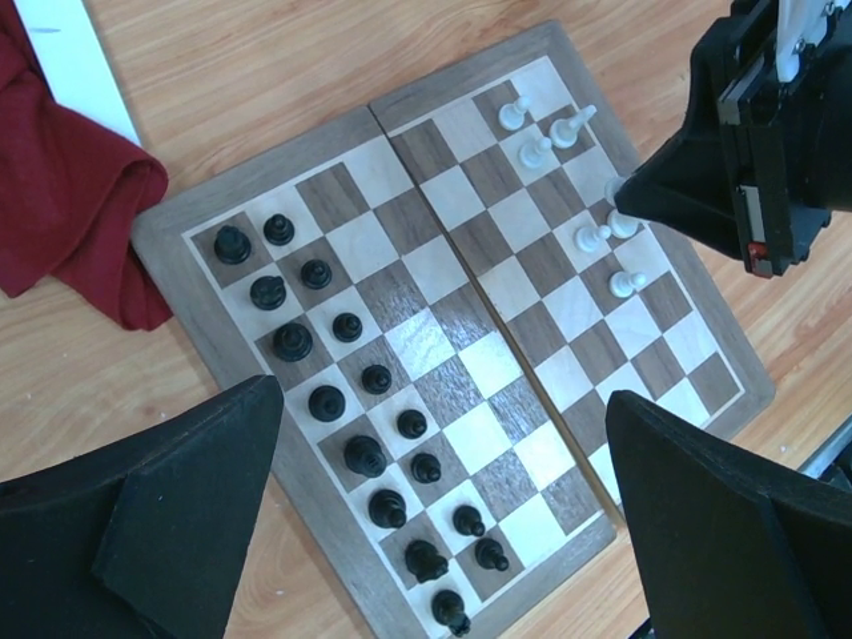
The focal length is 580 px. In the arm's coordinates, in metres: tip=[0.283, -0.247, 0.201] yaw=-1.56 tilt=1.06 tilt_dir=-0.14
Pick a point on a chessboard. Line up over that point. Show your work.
Chessboard: at (373, 273)
Spot straight below the gripper: (363, 409)
Offset right in the image ≈ 0.001 m
Offset up in the image ≈ 0.073 m
Image right, in the arm's axes = (cos(yaw), sin(yaw)) = (cos(-1.56), sin(-1.56)) = (0.011, -1.000)
Image up, in the arm's axes = (-sin(yaw), cos(yaw)) = (1.000, 0.011)
Move = offset right × image right + offset up × image up = 0.001 × (0.011, -1.000) + 0.073 × (1.000, 0.011) = (0.073, 0.000) m
Goal = tip + move = (0.283, -0.247) + (0.073, 0.000) = (0.356, -0.247) m
Length of the move = √(0.073² + 0.000²) = 0.073 m
Lined up before the move (within 0.02 m)? 0.073 ≥ 0.02, so no
